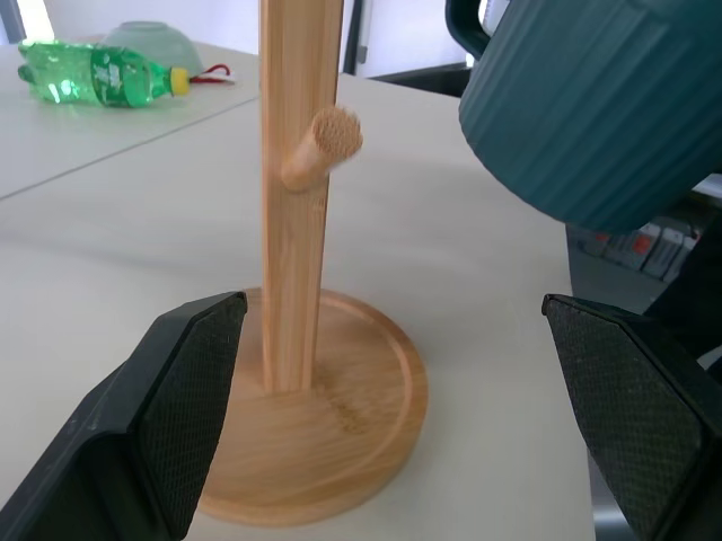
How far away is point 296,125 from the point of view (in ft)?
0.429

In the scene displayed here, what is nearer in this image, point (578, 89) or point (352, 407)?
point (578, 89)

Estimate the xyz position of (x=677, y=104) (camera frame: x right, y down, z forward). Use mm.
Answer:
(88, -46, 123)

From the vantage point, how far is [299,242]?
15.2 centimetres

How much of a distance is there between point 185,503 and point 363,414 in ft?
0.409

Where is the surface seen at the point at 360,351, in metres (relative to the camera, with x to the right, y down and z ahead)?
(0.000, 0.039, 0.217)

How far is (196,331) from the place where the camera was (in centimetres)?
7.5

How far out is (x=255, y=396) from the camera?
0.620ft

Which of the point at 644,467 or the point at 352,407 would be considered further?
the point at 352,407

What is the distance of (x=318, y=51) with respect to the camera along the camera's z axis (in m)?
0.123

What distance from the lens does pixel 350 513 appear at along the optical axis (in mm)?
167

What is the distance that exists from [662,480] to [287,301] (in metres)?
0.125

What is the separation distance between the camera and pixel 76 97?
0.463 metres

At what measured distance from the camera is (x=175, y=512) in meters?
0.065

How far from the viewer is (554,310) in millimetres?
100

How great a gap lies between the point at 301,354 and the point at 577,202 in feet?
0.384

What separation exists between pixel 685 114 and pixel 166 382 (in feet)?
0.481

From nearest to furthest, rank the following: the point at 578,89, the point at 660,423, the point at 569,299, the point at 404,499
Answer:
1. the point at 660,423
2. the point at 569,299
3. the point at 578,89
4. the point at 404,499

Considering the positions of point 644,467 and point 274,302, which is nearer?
point 644,467

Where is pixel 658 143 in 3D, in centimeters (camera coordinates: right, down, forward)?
(8.9, -3.8, 13.2)

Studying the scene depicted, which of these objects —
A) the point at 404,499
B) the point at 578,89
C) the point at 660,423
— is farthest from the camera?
the point at 404,499
